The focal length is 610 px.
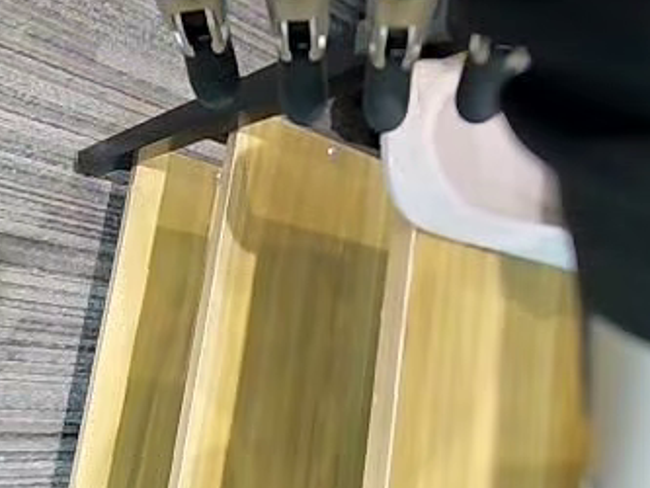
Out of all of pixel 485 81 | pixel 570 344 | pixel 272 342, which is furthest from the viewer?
pixel 272 342

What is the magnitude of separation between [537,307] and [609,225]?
295 millimetres

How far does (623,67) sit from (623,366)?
32mm

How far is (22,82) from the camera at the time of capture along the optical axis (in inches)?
23.84

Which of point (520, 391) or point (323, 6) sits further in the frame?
point (520, 391)

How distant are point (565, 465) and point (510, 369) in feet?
0.250

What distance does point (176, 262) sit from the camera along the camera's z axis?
57.9cm

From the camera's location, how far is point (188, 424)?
0.406m

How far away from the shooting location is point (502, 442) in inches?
12.44

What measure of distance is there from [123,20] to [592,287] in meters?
0.684

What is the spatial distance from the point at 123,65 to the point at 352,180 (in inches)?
13.03

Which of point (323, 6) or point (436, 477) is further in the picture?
point (436, 477)

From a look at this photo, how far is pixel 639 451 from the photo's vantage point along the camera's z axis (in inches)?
2.72

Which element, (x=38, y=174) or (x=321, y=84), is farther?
(x=38, y=174)

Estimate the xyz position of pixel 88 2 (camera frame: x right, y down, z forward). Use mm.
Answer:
(-241, -249, 638)

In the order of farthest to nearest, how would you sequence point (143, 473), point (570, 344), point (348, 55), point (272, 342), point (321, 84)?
point (143, 473) → point (272, 342) → point (570, 344) → point (348, 55) → point (321, 84)

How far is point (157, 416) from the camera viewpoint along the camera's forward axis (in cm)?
56.7

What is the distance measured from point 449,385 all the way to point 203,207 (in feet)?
1.190

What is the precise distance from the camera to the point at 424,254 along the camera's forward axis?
0.924 ft

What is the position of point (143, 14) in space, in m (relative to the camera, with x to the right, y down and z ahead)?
(-0.195, -0.250, 0.668)

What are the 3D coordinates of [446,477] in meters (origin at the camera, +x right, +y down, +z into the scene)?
(0.058, 0.111, 0.289)

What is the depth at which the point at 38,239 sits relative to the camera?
61.2 cm

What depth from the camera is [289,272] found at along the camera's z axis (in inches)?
17.33
